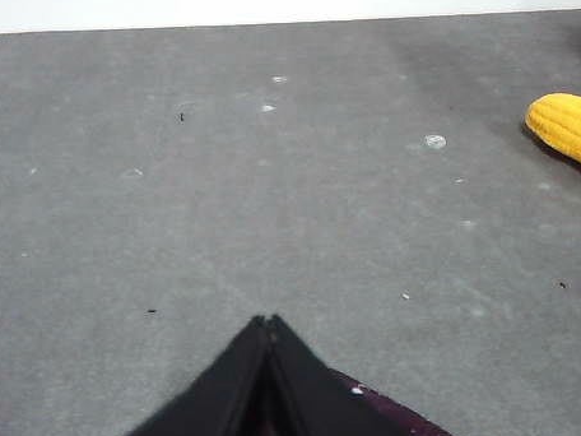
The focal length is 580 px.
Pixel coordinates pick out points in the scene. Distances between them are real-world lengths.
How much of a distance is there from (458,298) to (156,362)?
0.158m

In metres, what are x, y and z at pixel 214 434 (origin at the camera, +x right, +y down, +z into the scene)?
(-0.011, 0.030, 0.081)

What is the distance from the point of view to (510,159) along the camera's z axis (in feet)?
1.411

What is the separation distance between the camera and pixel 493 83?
0.554 meters

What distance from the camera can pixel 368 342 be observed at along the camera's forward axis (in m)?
0.283

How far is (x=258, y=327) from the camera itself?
122 millimetres

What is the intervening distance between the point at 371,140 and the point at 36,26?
47.9 cm

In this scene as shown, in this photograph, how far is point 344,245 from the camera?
1.138ft

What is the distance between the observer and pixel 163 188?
40.0 centimetres

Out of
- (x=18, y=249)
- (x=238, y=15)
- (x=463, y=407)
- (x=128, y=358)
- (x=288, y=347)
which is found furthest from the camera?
(x=238, y=15)

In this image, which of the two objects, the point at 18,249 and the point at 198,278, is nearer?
the point at 198,278

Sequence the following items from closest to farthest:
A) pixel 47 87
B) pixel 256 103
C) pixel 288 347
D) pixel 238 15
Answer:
pixel 288 347, pixel 256 103, pixel 47 87, pixel 238 15

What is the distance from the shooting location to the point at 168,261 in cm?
33.3

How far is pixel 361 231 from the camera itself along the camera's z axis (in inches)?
14.10

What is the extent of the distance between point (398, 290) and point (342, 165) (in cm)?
13.8

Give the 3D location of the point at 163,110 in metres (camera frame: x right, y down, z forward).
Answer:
(-0.113, -0.096, 0.511)

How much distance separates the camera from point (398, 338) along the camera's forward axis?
0.285 metres

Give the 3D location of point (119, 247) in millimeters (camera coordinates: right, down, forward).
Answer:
(-103, 18, 344)

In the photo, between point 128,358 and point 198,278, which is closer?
point 128,358

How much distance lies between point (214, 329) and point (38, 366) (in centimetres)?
8.4

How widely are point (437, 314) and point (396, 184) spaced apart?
12.8 centimetres

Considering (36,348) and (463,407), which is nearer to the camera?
(463,407)

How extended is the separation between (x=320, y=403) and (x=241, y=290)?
0.743 ft
